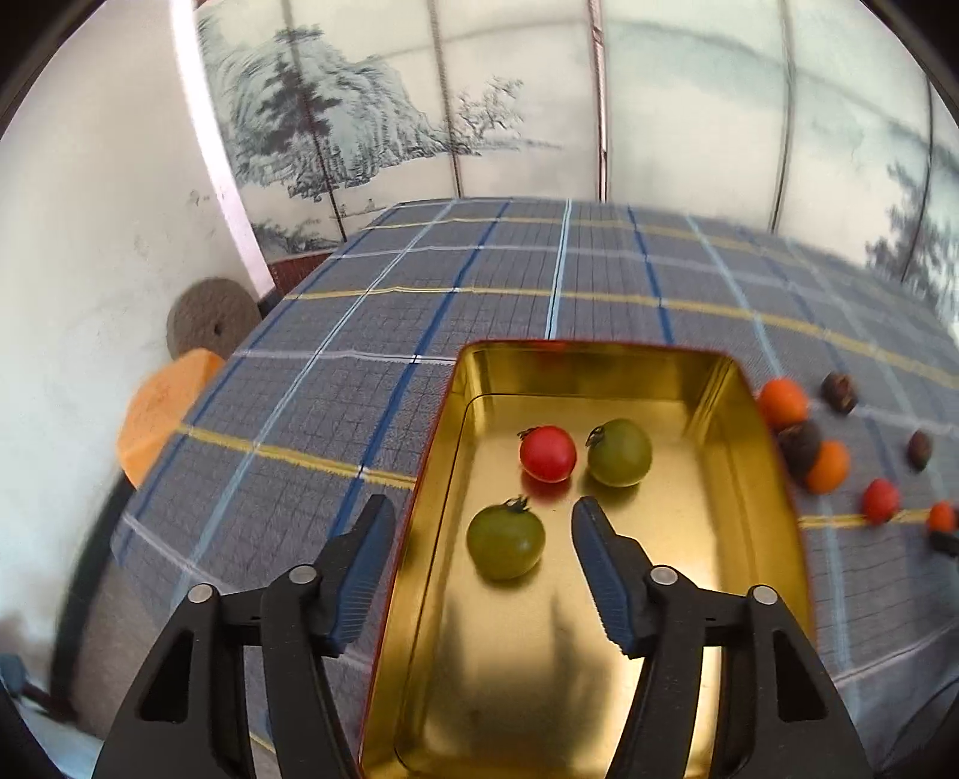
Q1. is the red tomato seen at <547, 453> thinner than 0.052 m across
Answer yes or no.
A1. Yes.

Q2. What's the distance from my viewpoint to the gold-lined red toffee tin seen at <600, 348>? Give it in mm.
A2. Measured from the camera, the gold-lined red toffee tin seen at <600, 348> is 210 mm away.

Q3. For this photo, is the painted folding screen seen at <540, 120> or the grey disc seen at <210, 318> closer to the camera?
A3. Checking the painted folding screen seen at <540, 120> against the grey disc seen at <210, 318>, the one with less depth is the painted folding screen.

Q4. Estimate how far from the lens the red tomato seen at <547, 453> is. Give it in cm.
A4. Relative to the camera, the red tomato seen at <547, 453> sits at a depth of 19.0 cm.

